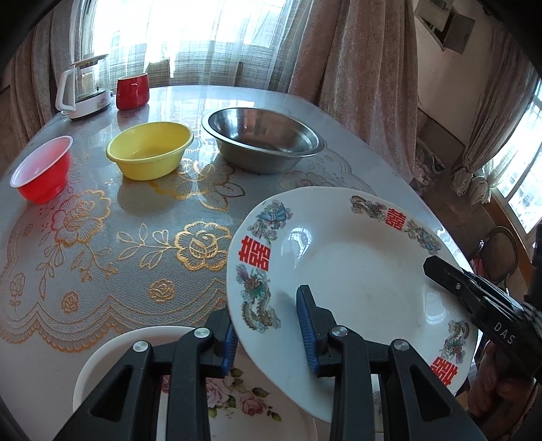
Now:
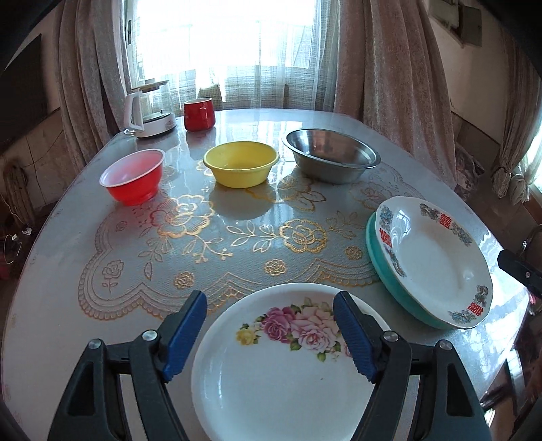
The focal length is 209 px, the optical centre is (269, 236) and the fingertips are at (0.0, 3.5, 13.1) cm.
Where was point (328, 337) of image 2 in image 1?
[219, 389]
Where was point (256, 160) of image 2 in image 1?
[171, 145]
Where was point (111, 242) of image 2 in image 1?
[18, 250]
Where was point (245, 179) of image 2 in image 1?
[146, 170]
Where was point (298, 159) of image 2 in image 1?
[219, 144]
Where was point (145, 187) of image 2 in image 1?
[52, 182]
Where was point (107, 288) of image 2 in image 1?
[13, 306]
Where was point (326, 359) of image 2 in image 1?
[218, 415]
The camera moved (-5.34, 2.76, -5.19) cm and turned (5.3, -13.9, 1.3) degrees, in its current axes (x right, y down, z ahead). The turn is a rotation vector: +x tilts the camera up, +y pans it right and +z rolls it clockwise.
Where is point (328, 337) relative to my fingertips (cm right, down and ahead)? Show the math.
Match in image 1: (219, 389)
Lens distortion: too large to triangulate
Depth ≈ 15.3 cm
Right of the camera ≈ 4.9 cm
Down from the camera ≈ 8.2 cm
From the fingertips = (right, down, depth) - fingertips = (4.9, 8.2, 15.3) - (0.0, 3.5, 13.1) = (4.9, 4.7, 2.2) cm
Is that point where the fingertips would close? no
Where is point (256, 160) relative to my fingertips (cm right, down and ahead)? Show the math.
Match in image 1: (171, 145)
Lens distortion: too large to triangulate
Depth ≈ 34.1 cm
Right of the camera ≈ -2.2 cm
Down from the camera ≈ -13.0 cm
From the fingertips = (right, down, depth) - fingertips = (-2.2, -13.0, 34.1) - (0.0, 3.5, 13.1) = (-2.2, -16.5, 21.0) cm
Is that point where the fingertips would close? no
